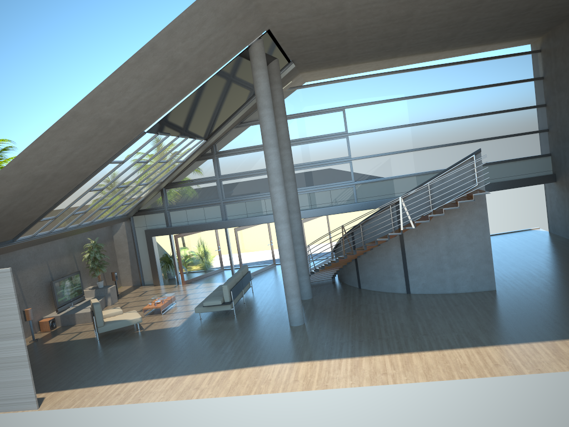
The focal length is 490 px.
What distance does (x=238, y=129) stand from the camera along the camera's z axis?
1824 centimetres

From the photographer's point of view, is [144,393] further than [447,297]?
No

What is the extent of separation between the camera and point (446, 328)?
10454 millimetres

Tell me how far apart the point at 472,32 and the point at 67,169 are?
1217 centimetres

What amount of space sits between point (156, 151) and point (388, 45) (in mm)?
7703

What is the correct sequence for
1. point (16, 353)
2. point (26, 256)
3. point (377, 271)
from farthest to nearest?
1. point (26, 256)
2. point (377, 271)
3. point (16, 353)

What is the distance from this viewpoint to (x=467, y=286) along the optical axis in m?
12.7

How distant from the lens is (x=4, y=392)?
9.45m

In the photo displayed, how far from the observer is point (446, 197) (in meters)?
11.4

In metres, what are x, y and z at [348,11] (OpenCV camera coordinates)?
(1.43, -4.53, 11.06)

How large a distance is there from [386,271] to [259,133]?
24.0ft

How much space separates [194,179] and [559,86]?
13152mm

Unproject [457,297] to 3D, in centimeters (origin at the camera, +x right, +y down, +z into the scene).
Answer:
(437, 213, 1248)

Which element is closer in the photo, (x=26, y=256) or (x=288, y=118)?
(x=26, y=256)

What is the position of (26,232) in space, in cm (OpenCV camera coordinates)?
(-675, 49, 1288)

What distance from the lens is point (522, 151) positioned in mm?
17901

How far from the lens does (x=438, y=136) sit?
17.7m

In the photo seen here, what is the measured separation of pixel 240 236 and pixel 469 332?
10085 mm

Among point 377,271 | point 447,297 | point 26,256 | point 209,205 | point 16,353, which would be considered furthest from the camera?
point 209,205

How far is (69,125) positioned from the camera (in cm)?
912

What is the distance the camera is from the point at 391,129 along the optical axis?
1768 cm

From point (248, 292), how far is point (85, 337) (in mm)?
5101

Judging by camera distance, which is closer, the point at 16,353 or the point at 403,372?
the point at 403,372
